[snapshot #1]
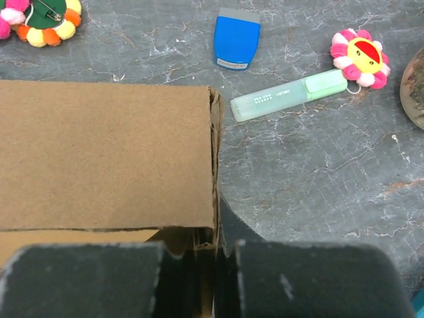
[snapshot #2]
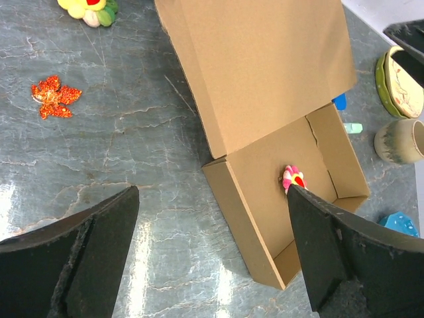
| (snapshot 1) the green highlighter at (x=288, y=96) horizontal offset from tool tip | 8 cm right |
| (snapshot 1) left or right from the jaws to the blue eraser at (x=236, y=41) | Right |
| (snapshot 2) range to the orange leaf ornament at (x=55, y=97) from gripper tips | 22 cm |
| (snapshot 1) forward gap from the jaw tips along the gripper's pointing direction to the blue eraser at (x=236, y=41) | 16 cm |
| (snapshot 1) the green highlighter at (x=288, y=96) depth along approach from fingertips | 12 cm |
